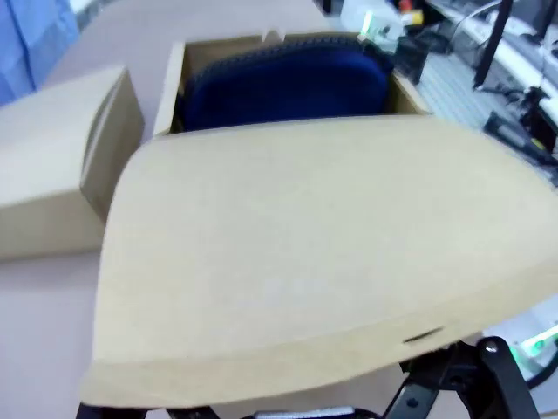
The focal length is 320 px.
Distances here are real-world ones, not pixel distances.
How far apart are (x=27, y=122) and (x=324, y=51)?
0.972 feet

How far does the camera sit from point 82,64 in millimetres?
477

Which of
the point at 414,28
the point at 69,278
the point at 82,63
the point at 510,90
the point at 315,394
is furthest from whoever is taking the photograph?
the point at 414,28

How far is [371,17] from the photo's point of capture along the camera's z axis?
2.348ft

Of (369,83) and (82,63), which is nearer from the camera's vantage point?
(369,83)

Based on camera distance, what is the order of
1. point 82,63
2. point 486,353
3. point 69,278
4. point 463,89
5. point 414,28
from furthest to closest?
point 414,28
point 463,89
point 82,63
point 69,278
point 486,353

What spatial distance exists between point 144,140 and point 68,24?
1.811 ft

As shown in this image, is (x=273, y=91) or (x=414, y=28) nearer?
(x=273, y=91)

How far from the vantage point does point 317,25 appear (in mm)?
543

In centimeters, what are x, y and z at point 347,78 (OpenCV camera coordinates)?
(5.7, -11.3, 24.4)

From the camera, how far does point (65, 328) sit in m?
0.220

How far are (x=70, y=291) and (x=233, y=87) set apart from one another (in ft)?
0.763

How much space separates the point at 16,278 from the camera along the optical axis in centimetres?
24.0

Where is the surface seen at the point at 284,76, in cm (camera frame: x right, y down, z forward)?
(0.5, -11.2, 24.1)

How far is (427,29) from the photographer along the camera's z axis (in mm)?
835

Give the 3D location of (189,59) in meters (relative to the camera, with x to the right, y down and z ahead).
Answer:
(-0.099, -0.171, 0.313)

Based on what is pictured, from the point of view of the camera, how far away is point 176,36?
0.515 metres

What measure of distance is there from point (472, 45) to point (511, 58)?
5.53 inches

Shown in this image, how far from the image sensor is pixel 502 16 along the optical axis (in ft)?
1.251

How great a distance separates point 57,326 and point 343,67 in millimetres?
334

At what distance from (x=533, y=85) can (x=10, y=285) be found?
3.461 ft

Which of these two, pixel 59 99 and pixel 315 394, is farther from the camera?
pixel 59 99

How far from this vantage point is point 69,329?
220 millimetres
